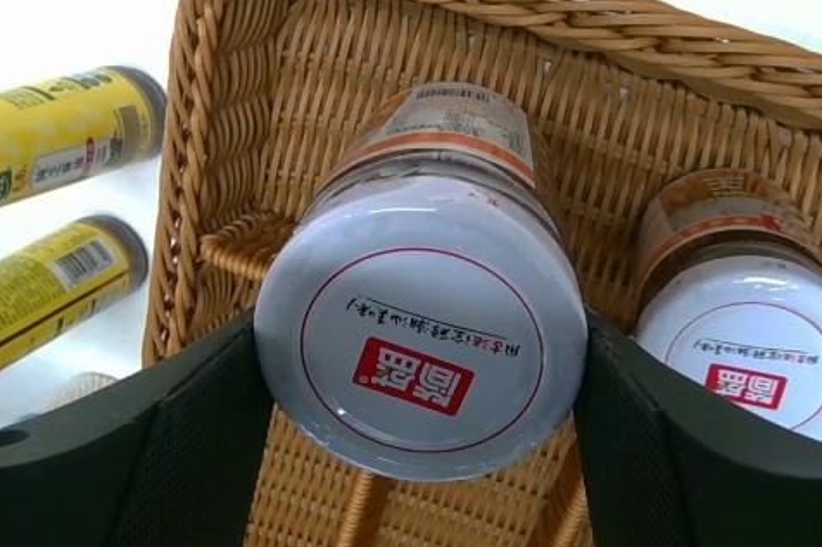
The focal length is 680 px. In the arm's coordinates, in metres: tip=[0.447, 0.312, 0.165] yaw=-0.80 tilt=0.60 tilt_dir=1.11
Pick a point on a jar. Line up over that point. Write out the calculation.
Jar: at (422, 335)
Where the gripper would land: (426, 316)
Offset right in the image ~ 0.006 m
Offset up in the image ~ 0.008 m (measured in the arm's xy plane; from this camera angle, the point appears below the landing spot)
Image right, in the arm's axes = (cos(yaw), sin(yaw)) = (cos(-0.80), sin(-0.80)) = (0.697, -0.717)
Image up, in the arm's axes = (-sin(yaw), cos(yaw)) = (0.717, 0.697)
Move = offset right * image right + offset up * image up = 0.006 * (0.697, -0.717) + 0.008 * (0.717, 0.697) = (0.010, 0.001) m
New position = tip + move = (0.447, 0.312) + (0.010, 0.001) = (0.457, 0.313) m
Distance to move = sqrt(0.010**2 + 0.001**2) = 0.010 m
Lined up before the move (within 0.02 m)? 0.010 < 0.02, so yes
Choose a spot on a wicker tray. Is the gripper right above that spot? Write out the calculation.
Wicker tray: at (591, 25)
Where the gripper would land: (426, 316)
Offset right in the image ~ 0.028 m
Offset up in the image ~ 0.061 m
Image right, in the arm's axes = (cos(yaw), sin(yaw)) = (cos(-0.80), sin(-0.80)) = (0.697, -0.717)
Image up, in the arm's axes = (-sin(yaw), cos(yaw)) = (0.717, 0.697)
Move = offset right * image right + offset up * image up = 0.028 * (0.697, -0.717) + 0.061 * (0.717, 0.697) = (0.063, 0.022) m
New position = tip + move = (0.447, 0.312) + (0.063, 0.022) = (0.510, 0.334) m
Distance to move = sqrt(0.063**2 + 0.022**2) = 0.067 m
Lined up (within 0.02 m)? 0.067 >= 0.02, so no
